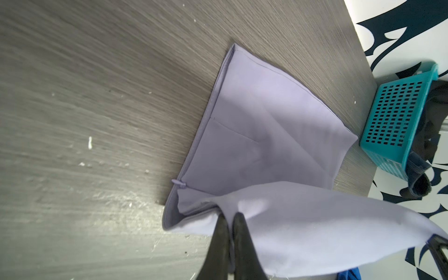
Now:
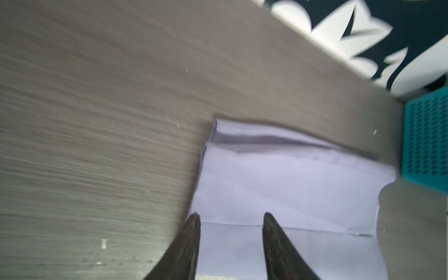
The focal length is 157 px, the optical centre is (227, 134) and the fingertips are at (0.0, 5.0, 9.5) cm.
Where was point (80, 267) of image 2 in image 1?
[56, 164]
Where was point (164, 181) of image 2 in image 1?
[171, 87]
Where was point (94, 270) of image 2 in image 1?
[76, 171]
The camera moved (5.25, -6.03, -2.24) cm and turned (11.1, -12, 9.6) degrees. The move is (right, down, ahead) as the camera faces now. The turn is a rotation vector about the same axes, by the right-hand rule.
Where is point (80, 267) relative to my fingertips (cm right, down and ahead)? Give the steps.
Match in image 1: (56, 164)
Lens distortion: small, but non-square pixels can throw off triangulation
Depth by eye ≈ 16.1 cm
Right of the camera ≈ -15.1 cm
Down from the camera ≈ 12.8 cm
From the fingertips = (right, down, depth) - fingertips = (-15.1, 12.8, 16.1) - (0.0, 5.0, 9.5) = (-15.1, 7.8, 6.6) cm
Between the fingers? no
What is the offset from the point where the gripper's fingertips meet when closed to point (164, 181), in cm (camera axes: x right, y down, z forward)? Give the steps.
Match in image 1: (171, 87)
Lens distortion: small, but non-square pixels can throw off triangulation
Depth by eye ≈ 19.5 cm
Right of the camera ≈ -7.9 cm
Down from the camera ≈ 5.5 cm
From the fingertips = (right, down, depth) - fingertips = (-7.9, 5.5, 19.5) - (0.0, 5.0, 9.5) = (-7.9, 0.5, 10.0) cm
Between the fingers? no
